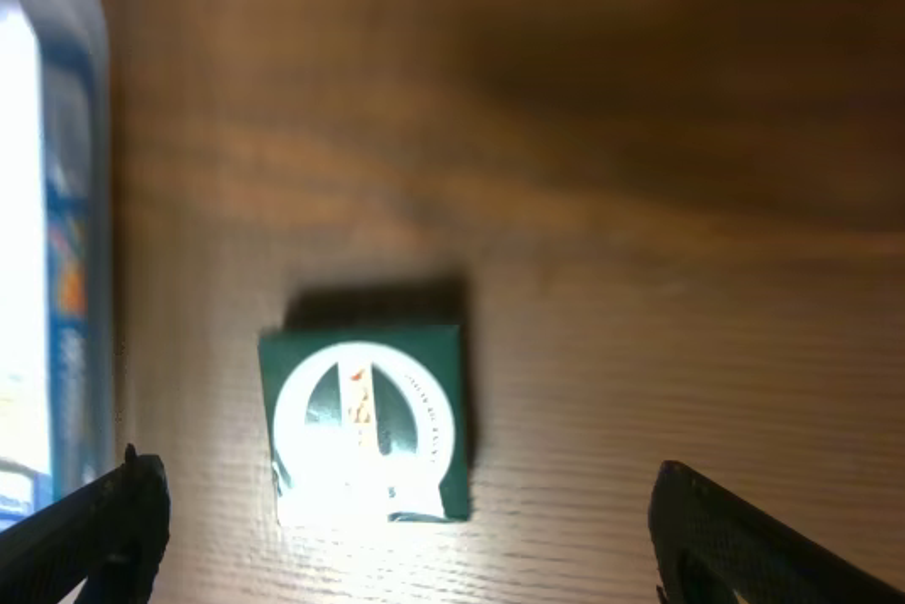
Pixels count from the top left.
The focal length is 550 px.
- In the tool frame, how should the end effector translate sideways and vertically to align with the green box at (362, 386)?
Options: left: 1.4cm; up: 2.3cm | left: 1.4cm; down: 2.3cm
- left: 1.4cm; down: 2.3cm
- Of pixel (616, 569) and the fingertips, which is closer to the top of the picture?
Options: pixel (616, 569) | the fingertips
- the fingertips
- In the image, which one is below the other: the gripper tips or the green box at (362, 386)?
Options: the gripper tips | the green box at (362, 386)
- the gripper tips
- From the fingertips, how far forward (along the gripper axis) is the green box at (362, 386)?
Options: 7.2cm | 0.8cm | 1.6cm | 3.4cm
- 7.2cm
